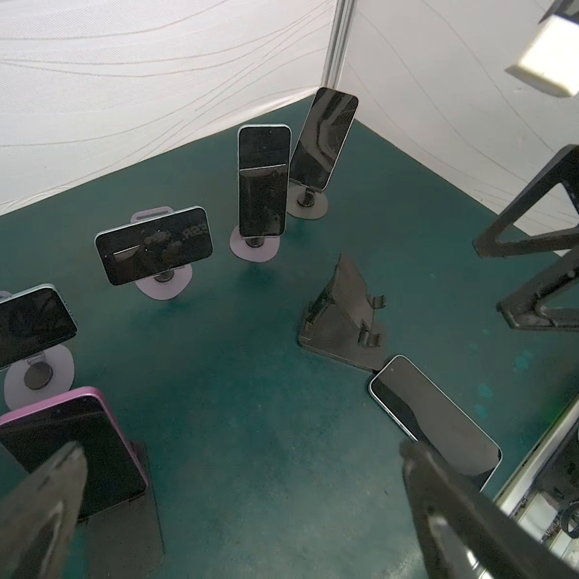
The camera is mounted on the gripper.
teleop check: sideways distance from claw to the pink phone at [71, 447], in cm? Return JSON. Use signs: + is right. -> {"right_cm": -4.7}
